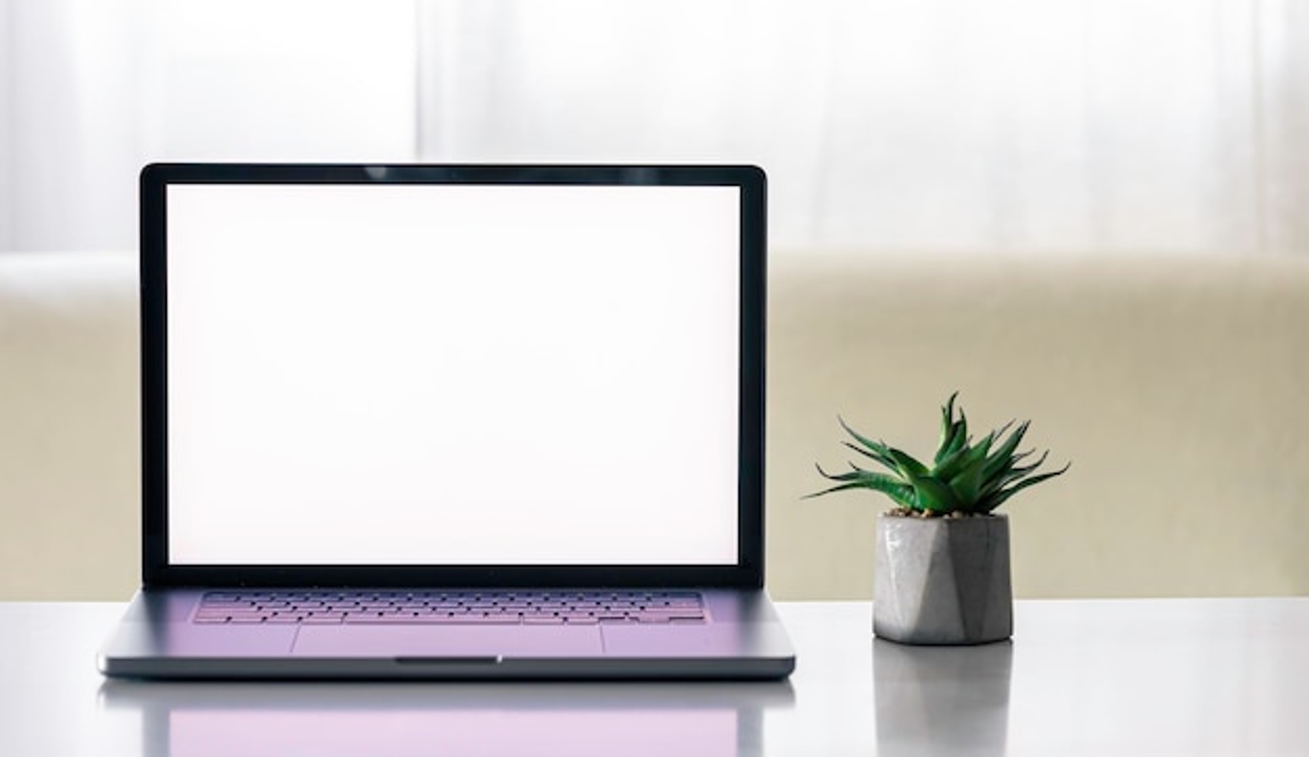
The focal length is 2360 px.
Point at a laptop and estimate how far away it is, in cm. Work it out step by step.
Pixel: (450, 421)
Edges: (143, 427), (758, 421)
Apparent size = √((758 - 143)² + (427 - 421)²) = 615 px
Real size ≈ 35.0 cm
Depth = focal length · real size / apparent size = 2360 · 35.0 / 615 = 134.3 cm
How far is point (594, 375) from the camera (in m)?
1.35
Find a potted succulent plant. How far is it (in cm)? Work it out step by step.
Pixel: (944, 532)
Edges: (935, 643), (954, 394)
Apparent size = √((954 - 935)² + (643 - 394)²) = 250 px
Real size ≈ 13.8 cm
Depth = focal length · real size / apparent size = 2360 · 13.8 / 250 = 130.3 cm
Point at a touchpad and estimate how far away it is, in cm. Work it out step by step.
Pixel: (448, 640)
Edges: (295, 640), (601, 640)
Apparent size = 601 - 295 = 306 px
Real size ≈ 15.7 cm
Depth = focal length · real size / apparent size = 2360 · 15.7 / 306 = 121.1 cm
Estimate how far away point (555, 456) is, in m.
1.35
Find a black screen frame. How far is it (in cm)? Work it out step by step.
Pixel: (442, 571)
Edges: (141, 358), (762, 408)
Apparent size = √((762 - 141)² + (408 - 358)²) = 623 px
Real size ≈ 35.4 cm
Depth = focal length · real size / apparent size = 2360 · 35.4 / 623 = 134.1 cm
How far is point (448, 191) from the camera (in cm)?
135.4
